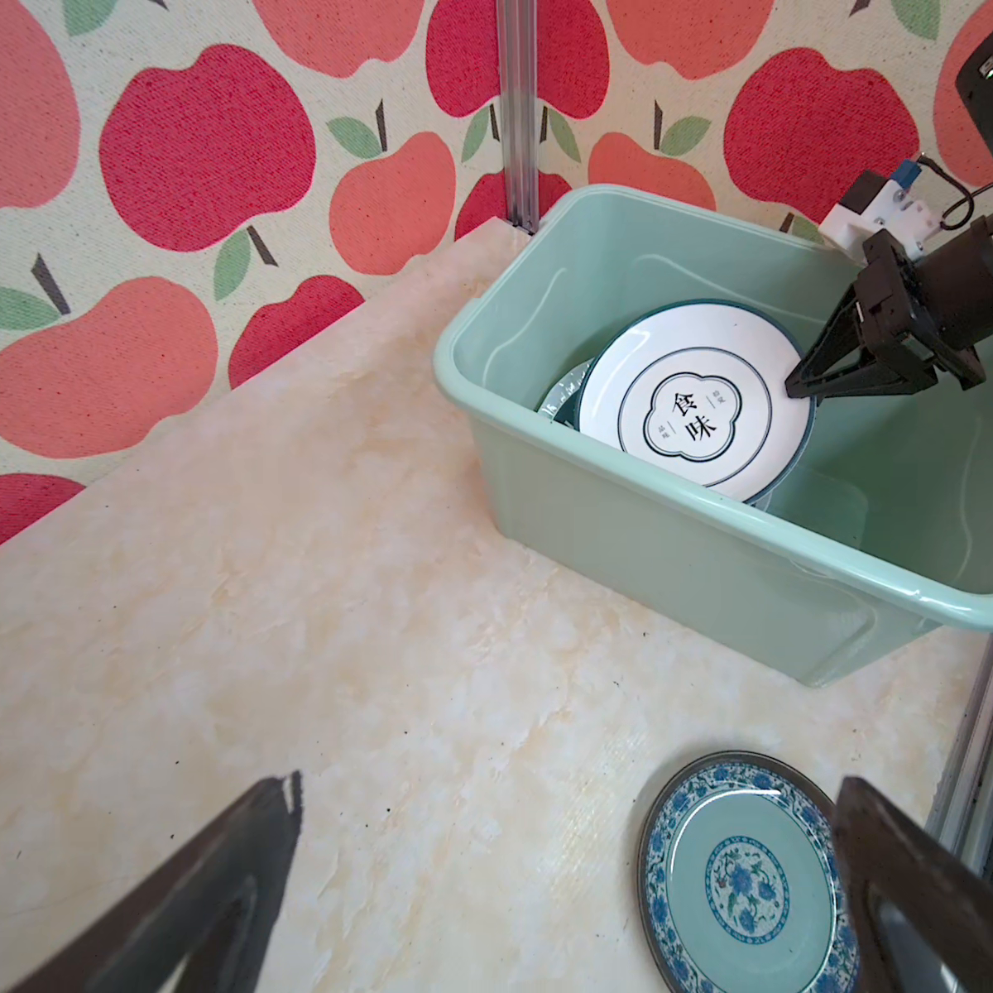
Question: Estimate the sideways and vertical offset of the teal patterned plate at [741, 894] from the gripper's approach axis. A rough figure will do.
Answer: right: 11 cm, then down: 29 cm

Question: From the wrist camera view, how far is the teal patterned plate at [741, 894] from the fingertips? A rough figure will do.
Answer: roughly 34 cm

